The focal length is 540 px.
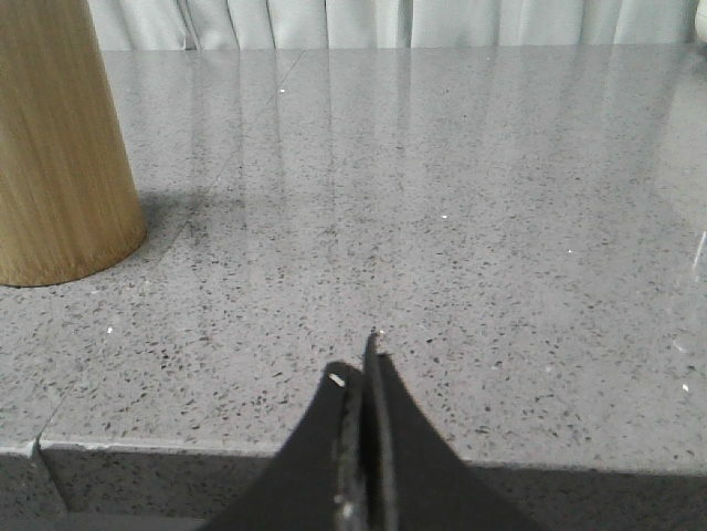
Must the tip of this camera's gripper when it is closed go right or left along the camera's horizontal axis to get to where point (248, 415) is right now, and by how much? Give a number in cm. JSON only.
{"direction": "left", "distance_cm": 3.9}

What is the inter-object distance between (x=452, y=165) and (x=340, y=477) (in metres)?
0.33

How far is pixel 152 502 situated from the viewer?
0.623 ft

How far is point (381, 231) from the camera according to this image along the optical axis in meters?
0.30

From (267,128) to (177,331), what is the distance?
26.2cm

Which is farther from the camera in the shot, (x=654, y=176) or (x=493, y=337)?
(x=654, y=176)

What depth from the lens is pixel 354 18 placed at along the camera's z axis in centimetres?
70.4

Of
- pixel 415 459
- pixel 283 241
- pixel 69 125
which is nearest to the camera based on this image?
pixel 415 459

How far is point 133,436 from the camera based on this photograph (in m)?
0.18

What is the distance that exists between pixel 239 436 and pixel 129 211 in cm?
14.8

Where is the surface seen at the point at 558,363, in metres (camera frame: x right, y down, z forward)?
(0.080, 0.042, 0.209)

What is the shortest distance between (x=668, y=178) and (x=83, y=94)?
33.9 centimetres

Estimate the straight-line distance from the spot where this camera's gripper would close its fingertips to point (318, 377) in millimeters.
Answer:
92

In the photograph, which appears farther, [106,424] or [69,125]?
[69,125]

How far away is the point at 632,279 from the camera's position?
0.839 feet

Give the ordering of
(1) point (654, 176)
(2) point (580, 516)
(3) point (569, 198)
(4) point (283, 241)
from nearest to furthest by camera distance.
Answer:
(2) point (580, 516), (4) point (283, 241), (3) point (569, 198), (1) point (654, 176)

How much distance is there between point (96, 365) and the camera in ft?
0.71

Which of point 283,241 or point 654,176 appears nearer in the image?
point 283,241

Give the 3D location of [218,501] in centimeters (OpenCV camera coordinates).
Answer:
(-4.5, 8.5, 18.7)

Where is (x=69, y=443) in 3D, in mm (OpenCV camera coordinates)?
(-94, 63, 183)

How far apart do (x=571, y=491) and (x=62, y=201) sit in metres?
0.23

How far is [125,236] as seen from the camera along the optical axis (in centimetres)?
28.0

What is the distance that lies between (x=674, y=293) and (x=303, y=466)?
22.7 cm

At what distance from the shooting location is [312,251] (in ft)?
0.93

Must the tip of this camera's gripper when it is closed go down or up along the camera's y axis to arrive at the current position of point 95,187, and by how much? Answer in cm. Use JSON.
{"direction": "up", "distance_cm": 6.2}

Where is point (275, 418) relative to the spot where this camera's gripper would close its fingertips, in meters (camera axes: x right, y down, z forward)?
(-0.029, 0.026, 0.073)

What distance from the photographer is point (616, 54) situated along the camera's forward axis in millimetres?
646
